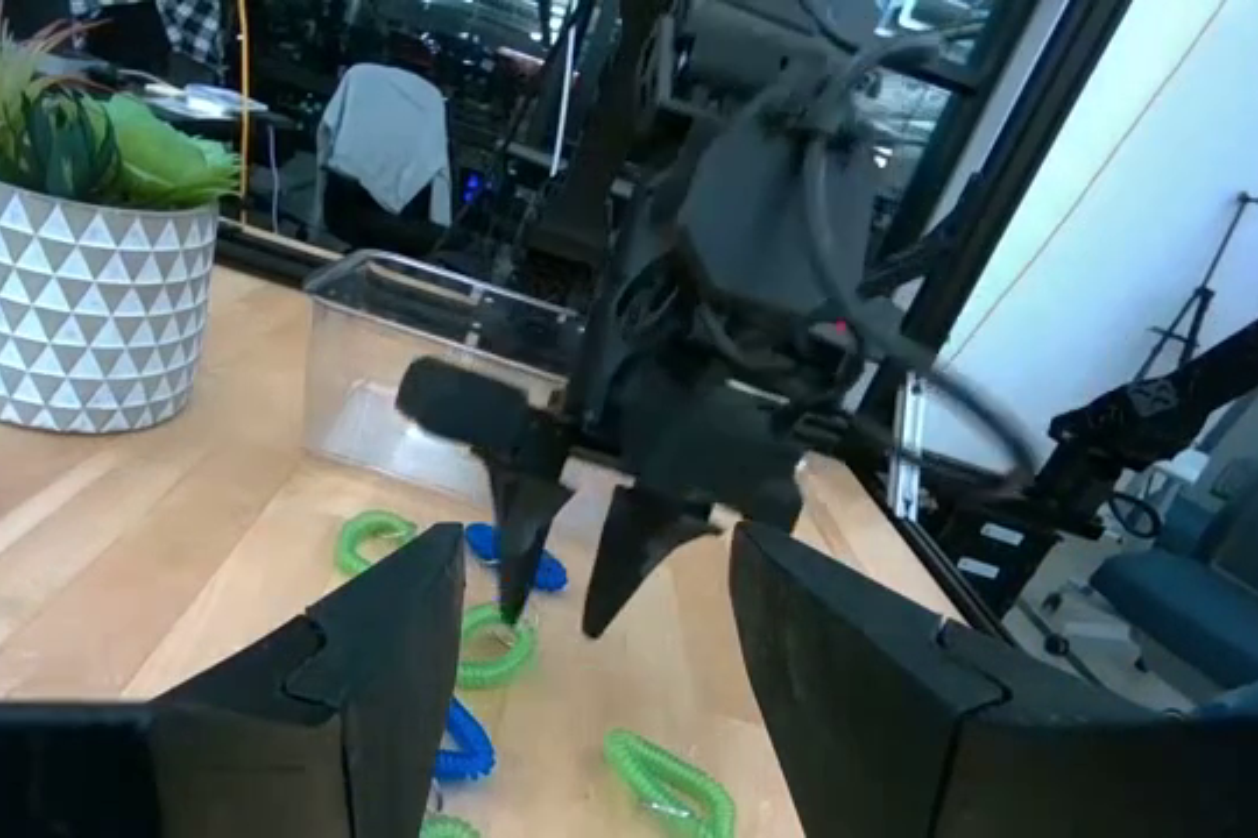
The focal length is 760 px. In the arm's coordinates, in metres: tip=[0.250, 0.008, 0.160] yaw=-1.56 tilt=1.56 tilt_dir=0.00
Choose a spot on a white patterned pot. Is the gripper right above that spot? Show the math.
White patterned pot: at (71, 280)
Where the gripper would land: below the picture
Error right in the picture ≈ -0.223 m
Error up in the picture ≈ 0.271 m
Picture right, in the arm's axes = (cos(yaw), sin(yaw)) = (cos(-1.56), sin(-1.56)) = (0.011, -1.000)
Picture up, in the arm's axes = (-sin(yaw), cos(yaw)) = (1.000, 0.011)
Move = error right × picture right + error up × picture up = -0.223 × (0.011, -1.000) + 0.271 × (1.000, 0.011) = (0.269, 0.226) m
New position = tip + move = (0.250, 0.008) + (0.269, 0.226) = (0.519, 0.234) m
Length of the move = √(0.269² + 0.226²) = 0.351 m
Lined up (within 0.02 m)? 0.351 ≥ 0.02, so no
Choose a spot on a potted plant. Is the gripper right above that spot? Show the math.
Potted plant: at (80, 187)
Where the gripper would land: below the picture
Error right in the picture ≈ -0.229 m
Error up in the picture ≈ 0.282 m
Picture right, in the arm's axes = (cos(yaw), sin(yaw)) = (cos(-1.56), sin(-1.56)) = (0.011, -1.000)
Picture up, in the arm's axes = (-sin(yaw), cos(yaw)) = (1.000, 0.011)
Move = error right × picture right + error up × picture up = -0.229 × (0.011, -1.000) + 0.282 × (1.000, 0.011) = (0.279, 0.232) m
New position = tip + move = (0.250, 0.008) + (0.279, 0.232) = (0.529, 0.240) m
Length of the move = √(0.279² + 0.232²) = 0.363 m
Lined up (within 0.02 m)? 0.363 ≥ 0.02, so no
